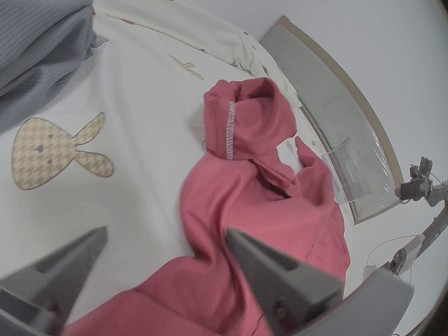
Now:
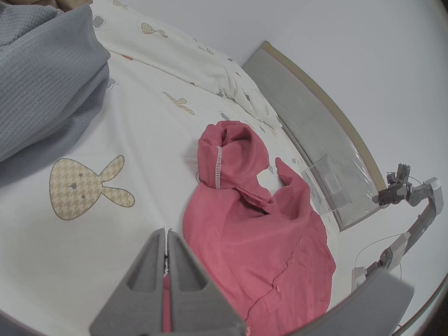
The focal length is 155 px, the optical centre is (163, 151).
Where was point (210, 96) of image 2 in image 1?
[223, 65]
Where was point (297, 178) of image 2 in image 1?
[319, 161]
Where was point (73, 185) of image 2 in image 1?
[40, 148]
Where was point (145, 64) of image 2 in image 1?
[149, 28]
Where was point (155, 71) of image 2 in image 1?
[159, 36]
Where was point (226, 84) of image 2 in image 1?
[241, 53]
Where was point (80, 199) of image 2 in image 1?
[46, 165]
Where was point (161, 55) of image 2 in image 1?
[166, 19]
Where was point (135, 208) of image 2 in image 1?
[115, 179]
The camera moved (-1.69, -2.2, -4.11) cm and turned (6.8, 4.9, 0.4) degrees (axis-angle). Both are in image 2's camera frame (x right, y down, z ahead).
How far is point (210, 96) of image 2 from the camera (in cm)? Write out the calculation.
Match in image 1: (223, 65)
Lens distortion: too large to triangulate
Estimated depth ~ 46.9 cm
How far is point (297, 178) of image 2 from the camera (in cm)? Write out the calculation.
Match in image 1: (319, 161)
Lens distortion: too large to triangulate
Estimated depth ~ 39.4 cm
